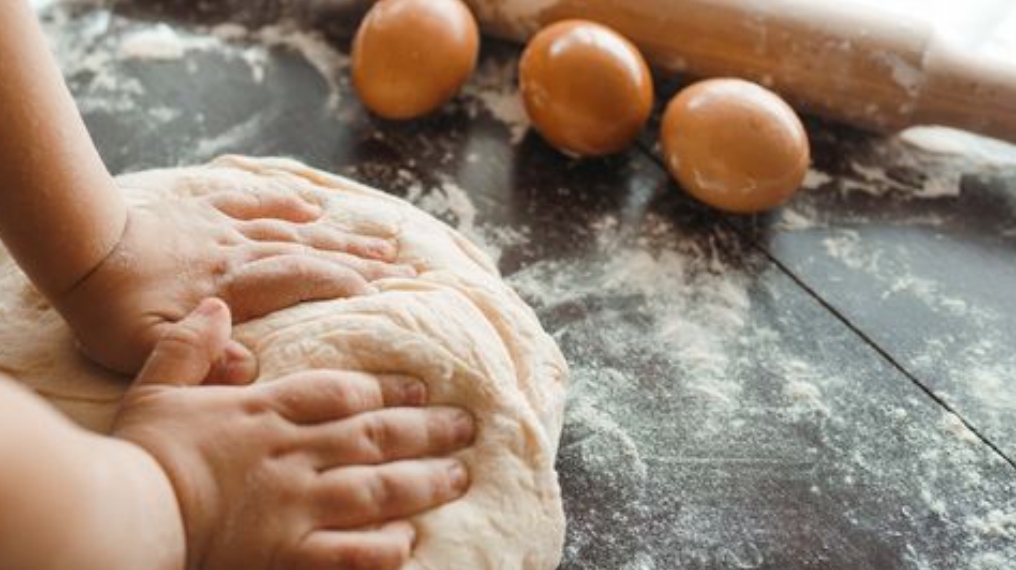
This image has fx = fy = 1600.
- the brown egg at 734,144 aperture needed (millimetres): 41
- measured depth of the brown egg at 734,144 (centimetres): 50
